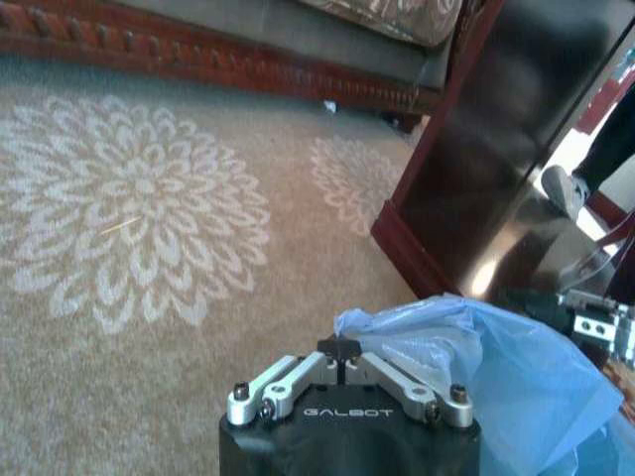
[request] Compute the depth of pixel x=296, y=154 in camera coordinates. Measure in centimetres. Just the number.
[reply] 84.4
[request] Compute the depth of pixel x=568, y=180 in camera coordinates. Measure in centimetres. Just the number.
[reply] 144.5
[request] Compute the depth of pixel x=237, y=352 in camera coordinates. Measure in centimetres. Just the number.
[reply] 44.2
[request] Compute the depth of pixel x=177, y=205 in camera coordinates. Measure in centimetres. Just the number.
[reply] 55.3
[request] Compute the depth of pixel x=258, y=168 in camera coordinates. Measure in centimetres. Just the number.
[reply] 73.0
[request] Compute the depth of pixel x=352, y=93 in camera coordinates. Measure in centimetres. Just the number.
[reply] 97.8
